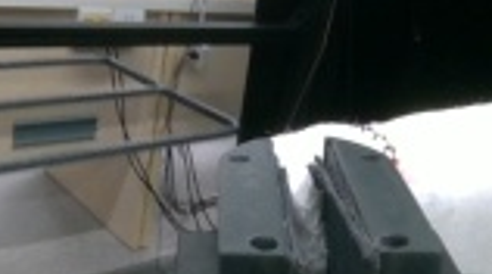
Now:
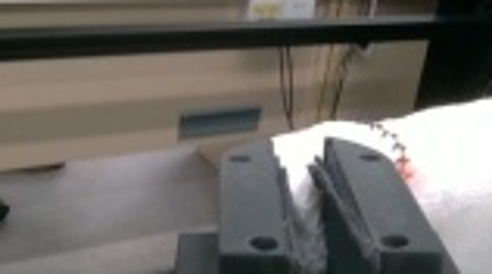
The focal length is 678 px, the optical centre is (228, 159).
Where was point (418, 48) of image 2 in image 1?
[242, 58]
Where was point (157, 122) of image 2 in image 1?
out of view
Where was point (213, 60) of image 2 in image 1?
[45, 69]
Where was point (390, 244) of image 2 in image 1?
on the gripper
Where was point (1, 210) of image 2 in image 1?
out of view
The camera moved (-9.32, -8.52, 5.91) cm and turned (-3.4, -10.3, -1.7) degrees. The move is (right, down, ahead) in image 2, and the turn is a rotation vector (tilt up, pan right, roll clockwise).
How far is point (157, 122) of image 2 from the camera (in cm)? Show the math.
In image 1: out of view, so can't triangulate
Estimated depth: about 150.2 cm
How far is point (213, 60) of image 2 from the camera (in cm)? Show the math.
In image 1: (45, 69)
Lens distortion: small
With the camera's turn undone = (45, 69) rotated by (3.4, 10.3, 1.7) degrees = (173, 28)
Shift in x = 173 - 213 = -40 px
Pixels from centre = 173 - 228 = -55 px
Depth = (focal length * move right - pixels from centre * move ahead) / shift = (678 * (-9.32) - (-55) * 5.91) / (-40) = (-6318.96 - (-325.05)) / (-40) = -5993.91 / (-40) = 149.8 cm
